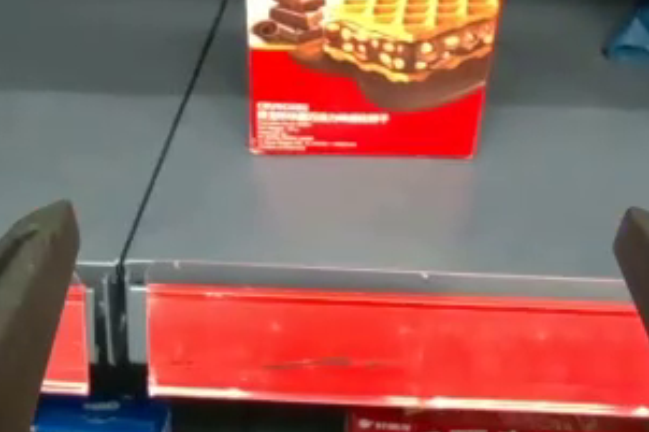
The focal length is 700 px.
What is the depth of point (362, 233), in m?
0.281
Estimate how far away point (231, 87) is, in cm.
38.2
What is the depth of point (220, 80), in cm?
38.9
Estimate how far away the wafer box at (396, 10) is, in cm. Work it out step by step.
True size ≈ 10.8 cm
Opposite edges: (246, 10), (501, 10)
Apparent size = 501 - 246 = 255 px
Distance from the camera = focal length * true size / apparent size = 700 * 10.8 / 255 = 29.6 cm
